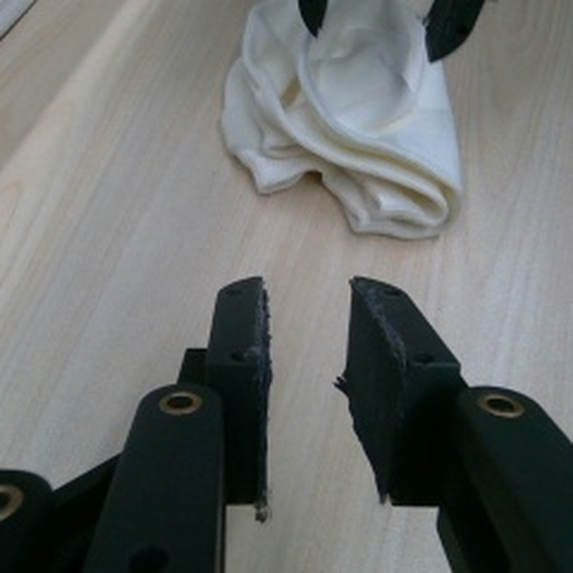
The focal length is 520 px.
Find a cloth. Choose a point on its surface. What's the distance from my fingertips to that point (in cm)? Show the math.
Where the fingertips would meet: pixel (307, 321), depth ≈ 11.4 cm
Cloth: pixel (347, 132), depth ≈ 16.8 cm
Forward = object depth - fingertip depth = 16.8 - 11.4 = 5.4 cm
Right of the fingertips ≈ 1.8 cm
Down from the fingertips ≈ -5.8 cm
Straight-line distance = √(forward² + right² + down²) = √(5.4² + 1.8² + (-5.8)²) = 8.1 cm
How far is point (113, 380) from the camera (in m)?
0.161
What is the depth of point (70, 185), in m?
0.190
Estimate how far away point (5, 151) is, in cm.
19.5
